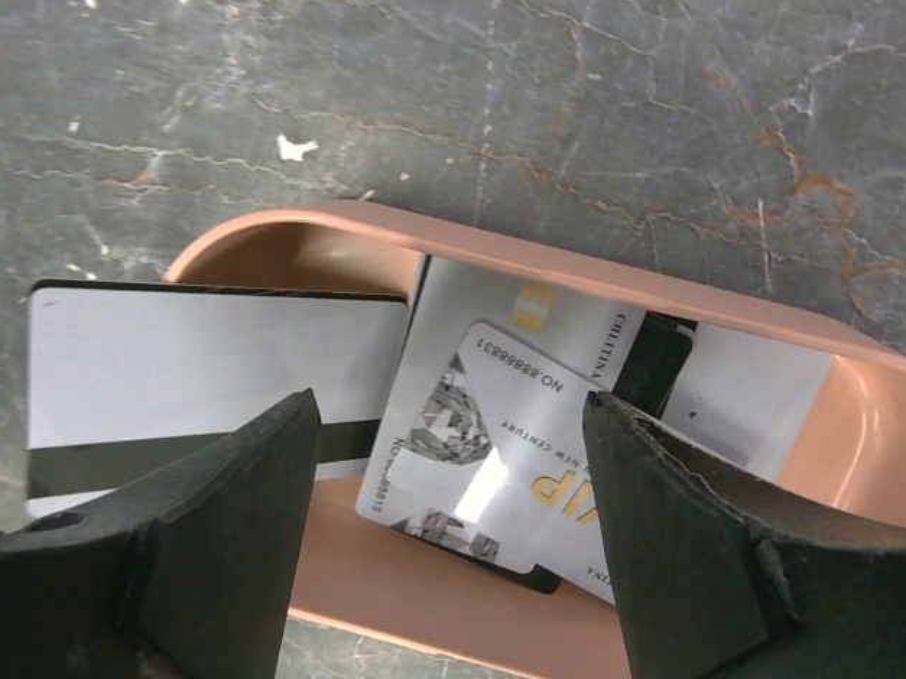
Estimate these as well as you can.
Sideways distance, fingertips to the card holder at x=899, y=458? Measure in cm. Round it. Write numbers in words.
right by eleven centimetres
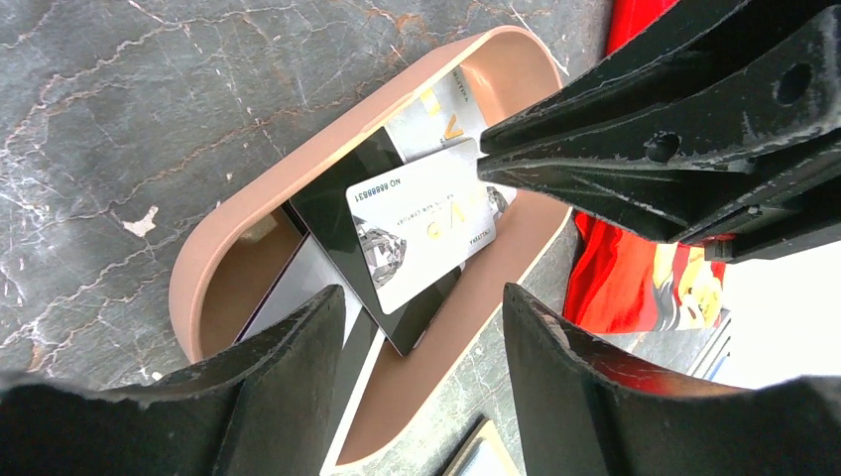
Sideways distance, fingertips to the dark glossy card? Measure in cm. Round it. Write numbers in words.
left by four centimetres
